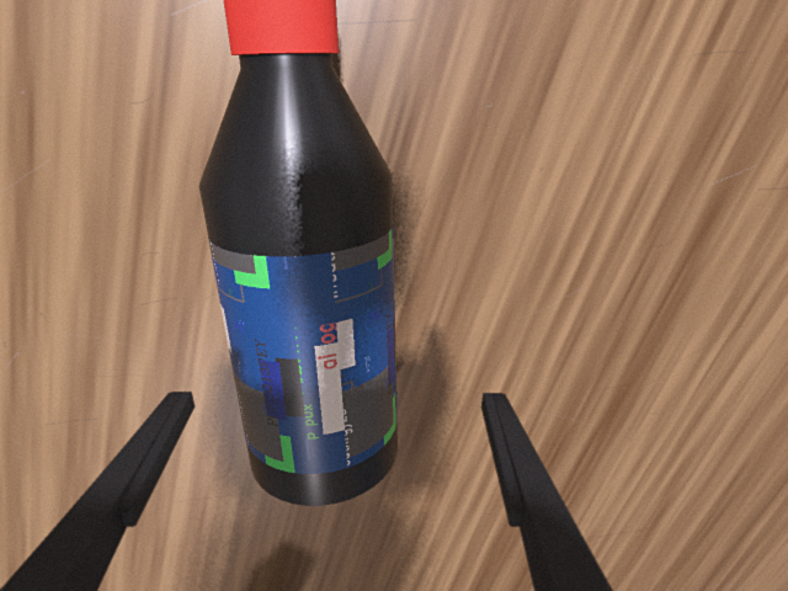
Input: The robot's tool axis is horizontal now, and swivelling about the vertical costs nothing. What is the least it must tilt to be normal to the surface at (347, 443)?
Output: approximately 71 deg
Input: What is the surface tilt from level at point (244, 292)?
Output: approximately 36 deg
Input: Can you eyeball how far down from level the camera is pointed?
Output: approximately 64 deg
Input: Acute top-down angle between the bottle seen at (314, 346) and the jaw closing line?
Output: approximately 88 deg
